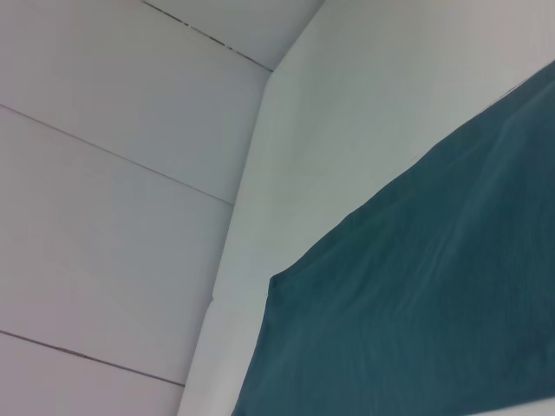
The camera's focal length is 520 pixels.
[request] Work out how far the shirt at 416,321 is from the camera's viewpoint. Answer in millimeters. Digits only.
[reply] 418
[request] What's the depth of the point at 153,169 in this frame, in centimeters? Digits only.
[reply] 108.8
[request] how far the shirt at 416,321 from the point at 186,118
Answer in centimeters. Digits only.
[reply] 86.2
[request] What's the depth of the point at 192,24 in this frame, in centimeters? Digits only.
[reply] 122.0
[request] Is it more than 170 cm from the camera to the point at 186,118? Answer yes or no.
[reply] no
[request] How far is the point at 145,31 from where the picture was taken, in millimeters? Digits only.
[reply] 1176
